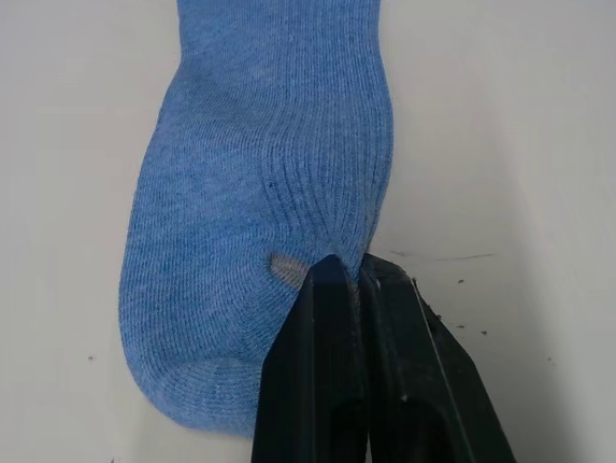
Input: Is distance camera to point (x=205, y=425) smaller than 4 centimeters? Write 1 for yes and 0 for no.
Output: 0
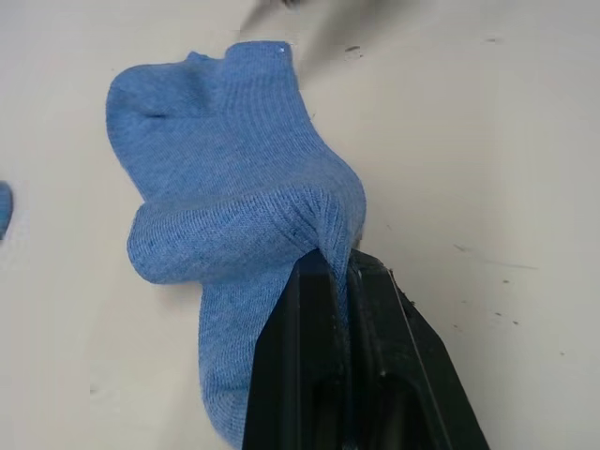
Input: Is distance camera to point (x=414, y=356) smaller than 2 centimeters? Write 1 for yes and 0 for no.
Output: 0
